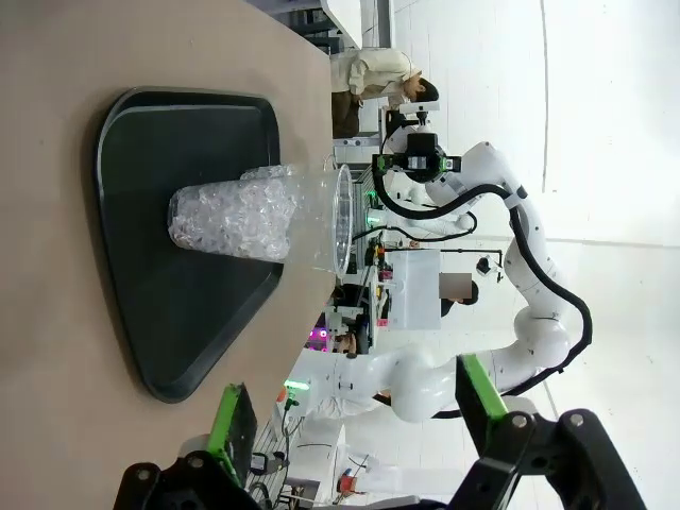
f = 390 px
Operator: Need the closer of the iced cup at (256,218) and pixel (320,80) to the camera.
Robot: It's the iced cup at (256,218).
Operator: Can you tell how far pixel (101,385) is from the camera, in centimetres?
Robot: Pixel (101,385) sits about 22.9 centimetres away.
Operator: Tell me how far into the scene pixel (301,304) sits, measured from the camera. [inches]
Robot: Around 28.5 inches.
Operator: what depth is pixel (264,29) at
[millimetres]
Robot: 467 millimetres, roughly.
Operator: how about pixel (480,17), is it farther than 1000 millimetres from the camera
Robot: yep
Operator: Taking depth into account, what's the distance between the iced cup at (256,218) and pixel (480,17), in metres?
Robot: Roughly 3.877 metres.
